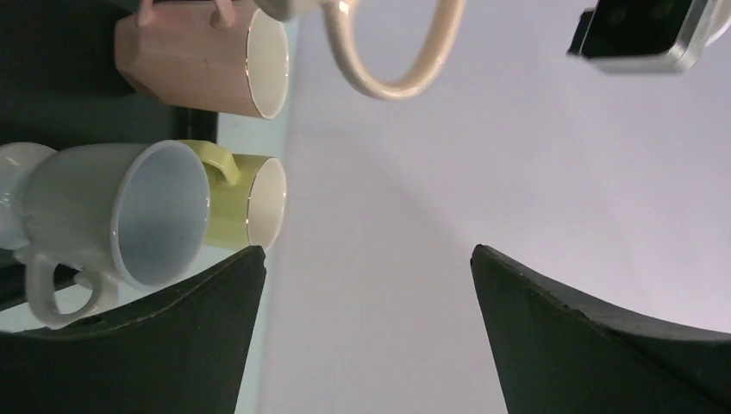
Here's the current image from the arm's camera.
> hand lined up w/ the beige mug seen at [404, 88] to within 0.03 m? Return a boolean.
false
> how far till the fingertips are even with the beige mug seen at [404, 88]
approximately 27 mm
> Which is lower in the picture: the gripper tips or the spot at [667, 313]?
the spot at [667, 313]
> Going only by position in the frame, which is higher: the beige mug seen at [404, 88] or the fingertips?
the beige mug seen at [404, 88]
